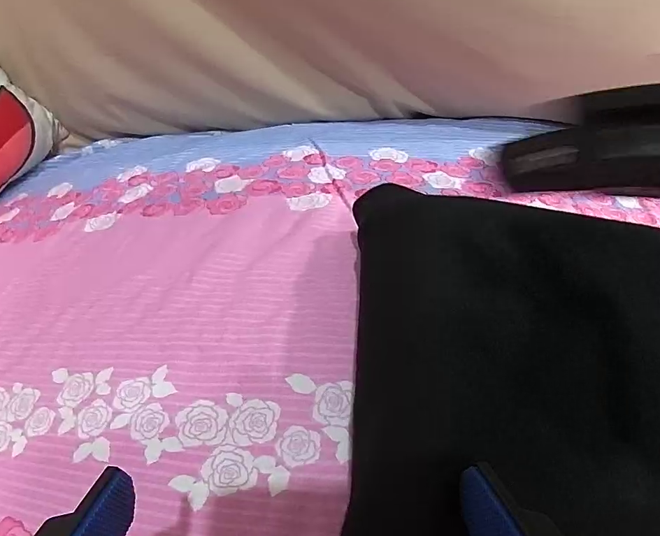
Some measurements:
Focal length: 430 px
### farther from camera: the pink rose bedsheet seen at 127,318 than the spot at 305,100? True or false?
false

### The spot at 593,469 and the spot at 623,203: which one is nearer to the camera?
the spot at 593,469

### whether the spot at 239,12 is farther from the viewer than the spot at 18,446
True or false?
true

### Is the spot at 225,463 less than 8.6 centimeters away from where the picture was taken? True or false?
false

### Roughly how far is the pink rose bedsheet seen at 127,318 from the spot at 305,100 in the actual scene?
33.5 centimeters

